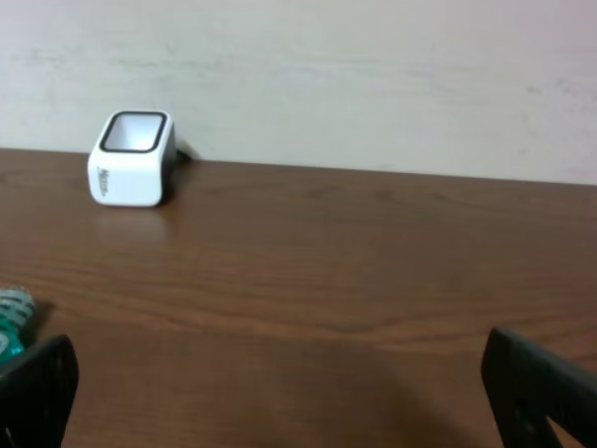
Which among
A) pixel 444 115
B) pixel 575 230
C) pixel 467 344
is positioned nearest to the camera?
pixel 467 344

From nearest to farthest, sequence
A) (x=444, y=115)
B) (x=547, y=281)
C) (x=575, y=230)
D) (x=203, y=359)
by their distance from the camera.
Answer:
(x=203, y=359), (x=547, y=281), (x=575, y=230), (x=444, y=115)

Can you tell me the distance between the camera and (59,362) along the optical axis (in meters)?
0.085

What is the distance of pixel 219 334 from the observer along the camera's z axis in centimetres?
31.9

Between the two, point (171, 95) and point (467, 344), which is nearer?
point (467, 344)

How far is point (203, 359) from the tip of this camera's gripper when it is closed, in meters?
0.223

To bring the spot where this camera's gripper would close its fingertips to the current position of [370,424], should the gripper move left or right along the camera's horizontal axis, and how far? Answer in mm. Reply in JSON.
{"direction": "right", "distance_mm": 52}

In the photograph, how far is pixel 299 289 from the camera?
0.372 m

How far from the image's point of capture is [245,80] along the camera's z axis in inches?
21.15

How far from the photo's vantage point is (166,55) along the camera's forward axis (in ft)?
1.729

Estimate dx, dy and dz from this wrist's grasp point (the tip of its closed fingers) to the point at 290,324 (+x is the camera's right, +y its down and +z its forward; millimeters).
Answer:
(-1, 48, 240)

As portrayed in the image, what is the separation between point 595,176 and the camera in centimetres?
58.1

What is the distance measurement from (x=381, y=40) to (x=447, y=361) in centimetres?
38.3

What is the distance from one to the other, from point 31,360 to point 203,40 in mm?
516

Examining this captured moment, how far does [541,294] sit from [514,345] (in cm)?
35.7

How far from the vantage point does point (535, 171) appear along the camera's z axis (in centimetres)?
58.1

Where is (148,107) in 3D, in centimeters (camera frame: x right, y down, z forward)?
(-21.5, -16.7, 56.3)

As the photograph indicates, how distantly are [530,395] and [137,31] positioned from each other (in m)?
0.579

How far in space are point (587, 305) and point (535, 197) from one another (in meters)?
0.220

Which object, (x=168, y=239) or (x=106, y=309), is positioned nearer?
(x=106, y=309)

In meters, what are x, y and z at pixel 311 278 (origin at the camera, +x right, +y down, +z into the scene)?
(0.012, 0.052, 0.387)

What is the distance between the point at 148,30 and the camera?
1.681 ft

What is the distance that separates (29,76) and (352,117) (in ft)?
1.524

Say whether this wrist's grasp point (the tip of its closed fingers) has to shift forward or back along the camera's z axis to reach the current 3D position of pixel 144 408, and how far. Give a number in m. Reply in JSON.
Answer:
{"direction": "forward", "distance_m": 0.165}

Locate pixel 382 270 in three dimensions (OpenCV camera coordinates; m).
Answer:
(0.082, 0.046, 0.405)

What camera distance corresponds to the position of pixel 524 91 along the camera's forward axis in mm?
527

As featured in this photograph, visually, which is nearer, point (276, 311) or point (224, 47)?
point (276, 311)
